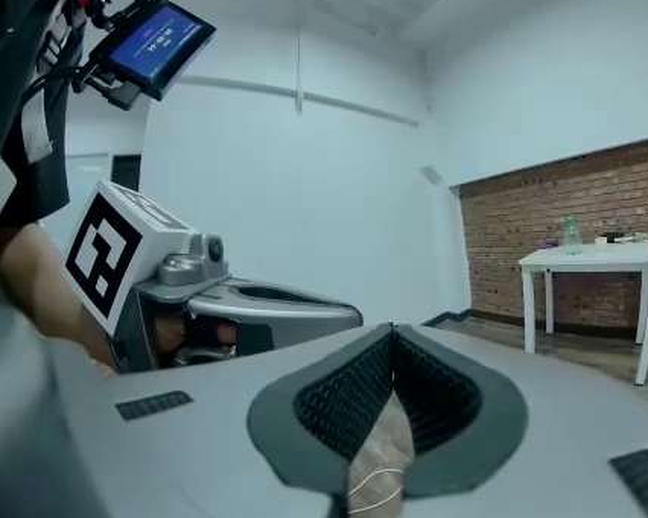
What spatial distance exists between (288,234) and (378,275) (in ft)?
2.65

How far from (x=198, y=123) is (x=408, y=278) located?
6.731 feet

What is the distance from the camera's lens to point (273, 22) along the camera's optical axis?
135.7 cm

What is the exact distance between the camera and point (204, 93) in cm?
132.5

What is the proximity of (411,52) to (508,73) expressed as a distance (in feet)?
4.14

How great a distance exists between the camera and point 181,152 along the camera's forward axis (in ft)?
4.38

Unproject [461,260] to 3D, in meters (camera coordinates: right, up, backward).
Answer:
(1.406, -0.060, -2.113)

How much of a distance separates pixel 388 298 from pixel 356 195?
0.93 m

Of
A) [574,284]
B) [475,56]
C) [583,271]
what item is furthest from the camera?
[475,56]

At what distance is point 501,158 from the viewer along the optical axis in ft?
4.59

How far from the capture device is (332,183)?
170.7cm

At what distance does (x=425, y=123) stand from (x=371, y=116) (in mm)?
685

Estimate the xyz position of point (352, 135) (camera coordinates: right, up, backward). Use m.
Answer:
(0.195, 1.014, -1.727)

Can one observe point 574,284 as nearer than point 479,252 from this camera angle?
Yes

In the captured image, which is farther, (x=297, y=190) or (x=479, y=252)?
(x=479, y=252)

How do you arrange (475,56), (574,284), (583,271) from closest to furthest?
(583,271) < (574,284) < (475,56)

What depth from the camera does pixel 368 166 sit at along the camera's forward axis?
1.81 meters

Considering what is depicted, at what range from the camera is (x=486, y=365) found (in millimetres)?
62

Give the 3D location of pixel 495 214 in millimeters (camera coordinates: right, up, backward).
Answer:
(1553, 360, -1694)

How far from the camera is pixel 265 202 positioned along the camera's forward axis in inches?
61.13

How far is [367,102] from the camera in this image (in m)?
1.73

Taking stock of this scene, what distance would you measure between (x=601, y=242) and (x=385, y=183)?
167.8 centimetres
